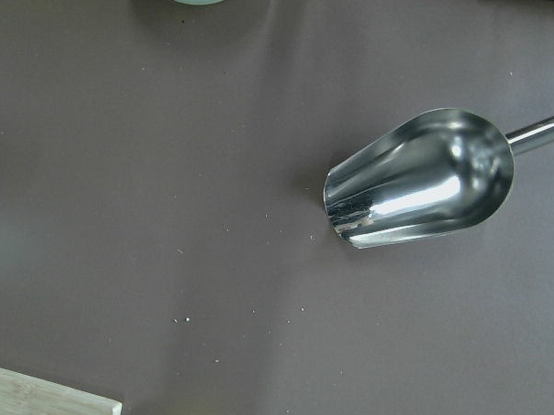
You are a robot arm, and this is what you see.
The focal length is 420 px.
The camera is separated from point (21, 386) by 382 mm.
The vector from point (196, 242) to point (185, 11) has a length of 218 mm.
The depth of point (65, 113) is 403 mm.
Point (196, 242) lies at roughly 382 mm from the camera.
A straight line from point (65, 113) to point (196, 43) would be 141 mm long.
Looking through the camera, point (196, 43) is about 396 mm away.
